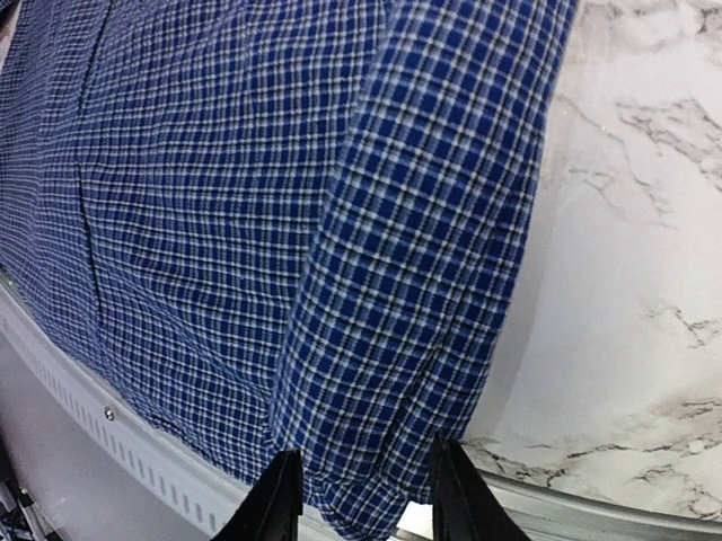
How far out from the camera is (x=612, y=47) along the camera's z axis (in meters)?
0.083

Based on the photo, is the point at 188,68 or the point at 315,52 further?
the point at 188,68

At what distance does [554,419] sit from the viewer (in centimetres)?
10.3

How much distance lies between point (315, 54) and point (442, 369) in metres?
0.109

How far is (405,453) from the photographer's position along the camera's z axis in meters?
0.111

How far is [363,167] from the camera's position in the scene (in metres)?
0.094

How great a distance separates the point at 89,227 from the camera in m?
0.170

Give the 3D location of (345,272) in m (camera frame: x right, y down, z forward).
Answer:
(-0.002, 0.001, 0.099)

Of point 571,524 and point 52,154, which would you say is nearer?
point 571,524

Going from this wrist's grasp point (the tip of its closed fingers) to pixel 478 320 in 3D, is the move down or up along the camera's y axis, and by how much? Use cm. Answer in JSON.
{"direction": "up", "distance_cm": 3.7}

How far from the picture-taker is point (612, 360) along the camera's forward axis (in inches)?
3.71

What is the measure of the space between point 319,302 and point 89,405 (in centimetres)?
23.6

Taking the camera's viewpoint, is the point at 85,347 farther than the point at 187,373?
Yes

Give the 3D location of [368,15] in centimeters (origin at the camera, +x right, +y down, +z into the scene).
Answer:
(0.5, -8.4, 11.0)

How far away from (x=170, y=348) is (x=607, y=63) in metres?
0.203

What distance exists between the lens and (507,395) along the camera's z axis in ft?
0.358

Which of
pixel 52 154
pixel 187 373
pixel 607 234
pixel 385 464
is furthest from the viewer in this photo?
pixel 52 154

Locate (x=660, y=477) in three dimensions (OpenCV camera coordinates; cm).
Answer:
(10.3, 7.0, 8.8)

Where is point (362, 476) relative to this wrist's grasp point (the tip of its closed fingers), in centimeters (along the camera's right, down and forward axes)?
(0.2, 1.4, 1.7)

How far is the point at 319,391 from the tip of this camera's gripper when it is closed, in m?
0.023

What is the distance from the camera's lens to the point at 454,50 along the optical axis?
3.25 inches

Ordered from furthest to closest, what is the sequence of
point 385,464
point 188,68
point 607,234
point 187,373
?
point 187,373 > point 188,68 > point 385,464 > point 607,234

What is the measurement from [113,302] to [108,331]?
0.059 feet

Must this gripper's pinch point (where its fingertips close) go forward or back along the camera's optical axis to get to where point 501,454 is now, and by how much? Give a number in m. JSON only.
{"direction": "forward", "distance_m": 0.018}

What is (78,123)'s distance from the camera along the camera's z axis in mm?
173

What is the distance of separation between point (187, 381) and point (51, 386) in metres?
0.218

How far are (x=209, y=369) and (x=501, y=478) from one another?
127 millimetres
